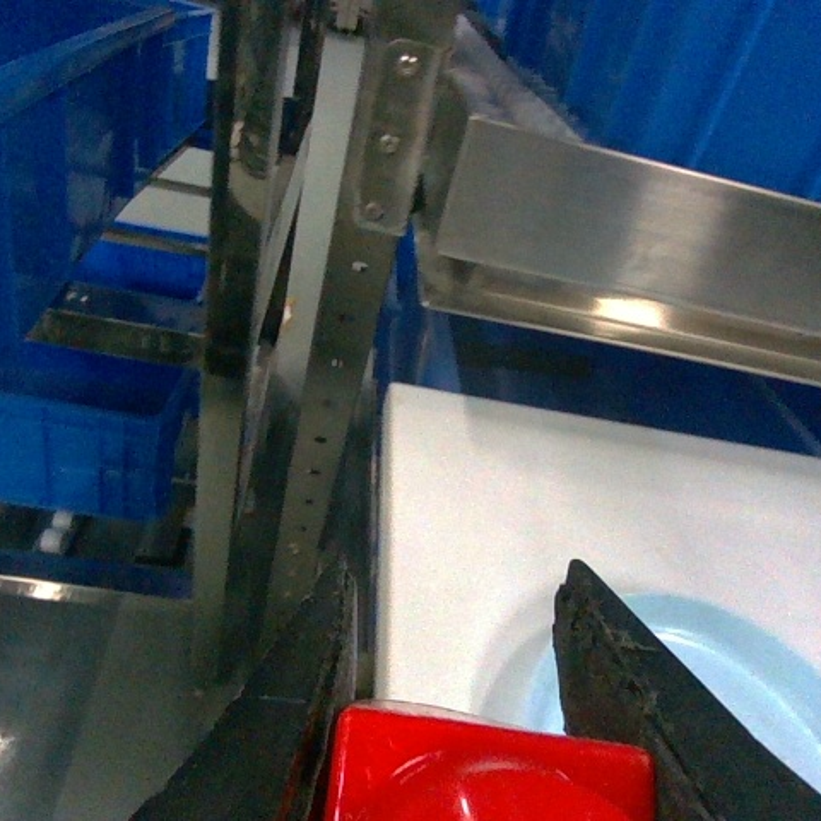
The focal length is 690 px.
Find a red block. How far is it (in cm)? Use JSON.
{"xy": [484, 779], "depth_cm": 6.5}
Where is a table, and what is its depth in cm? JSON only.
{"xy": [553, 479], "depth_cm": 42.3}
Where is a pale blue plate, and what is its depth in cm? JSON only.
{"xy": [758, 685], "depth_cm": 34.7}
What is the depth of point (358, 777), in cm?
6.6
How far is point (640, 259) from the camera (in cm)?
36.0
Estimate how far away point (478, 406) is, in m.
0.455
